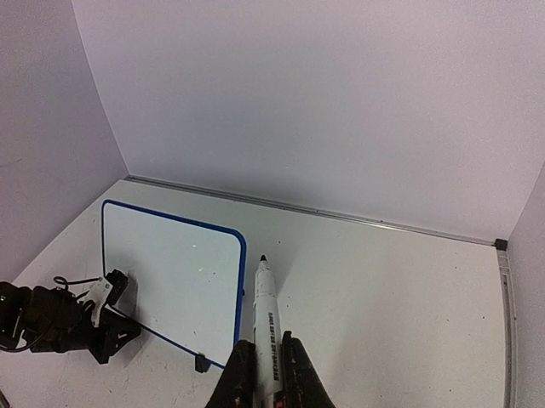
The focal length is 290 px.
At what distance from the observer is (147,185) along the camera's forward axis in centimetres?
87.1

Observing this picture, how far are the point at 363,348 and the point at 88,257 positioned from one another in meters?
0.65

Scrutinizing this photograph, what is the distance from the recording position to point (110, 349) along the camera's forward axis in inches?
14.62

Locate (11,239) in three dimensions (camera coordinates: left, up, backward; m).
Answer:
(0.710, -0.096, -0.600)

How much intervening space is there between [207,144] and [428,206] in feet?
1.78

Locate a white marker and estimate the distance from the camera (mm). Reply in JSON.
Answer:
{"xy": [269, 306], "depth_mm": 110}

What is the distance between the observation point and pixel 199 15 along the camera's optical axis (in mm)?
509

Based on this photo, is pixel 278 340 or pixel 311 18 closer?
pixel 278 340

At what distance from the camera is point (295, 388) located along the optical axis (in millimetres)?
63

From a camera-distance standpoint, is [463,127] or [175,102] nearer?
[463,127]

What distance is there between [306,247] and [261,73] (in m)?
0.36

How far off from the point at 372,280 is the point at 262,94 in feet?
1.39

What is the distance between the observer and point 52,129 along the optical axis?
674mm

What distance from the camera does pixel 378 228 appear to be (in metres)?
0.60

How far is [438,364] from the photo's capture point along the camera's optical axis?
0.35 metres

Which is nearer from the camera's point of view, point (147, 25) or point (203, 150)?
point (147, 25)

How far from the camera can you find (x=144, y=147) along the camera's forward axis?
2.770ft

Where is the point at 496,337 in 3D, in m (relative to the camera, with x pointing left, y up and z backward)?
(-0.388, -0.222, -0.351)
